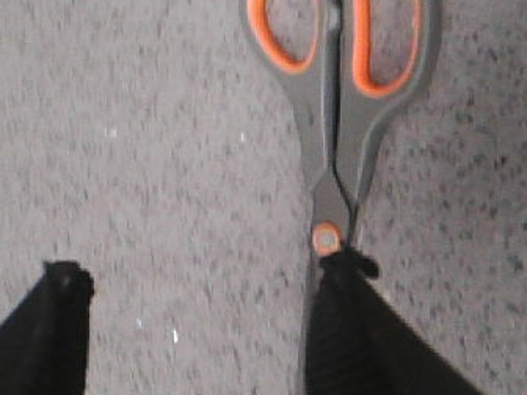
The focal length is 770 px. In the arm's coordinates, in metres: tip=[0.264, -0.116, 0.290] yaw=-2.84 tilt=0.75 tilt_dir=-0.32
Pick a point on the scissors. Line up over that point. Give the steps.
Scissors: at (345, 110)
Going straight down, the gripper lands at: (500, 230)
Gap right in the image ≈ -0.051 m
Gap up in the image ≈ 0.038 m
Image right, in the arm's axes = (cos(yaw), sin(yaw)) = (cos(-2.84), sin(-2.84)) = (-0.955, -0.297)
Image up, in the arm's axes = (-sin(yaw), cos(yaw)) = (0.297, -0.955)
Move = gap right * image right + gap up * image up = -0.051 * (-0.955, -0.297) + 0.038 * (0.297, -0.955) = (0.060, -0.021) m
Goal = tip + move = (0.264, -0.116) + (0.060, -0.021) = (0.324, -0.137) m
Length of the move = sqrt(0.060^2 + (-0.021)^2) = 0.064 m
Lined up already (within 0.02 m)? 0.064 >= 0.02, so no
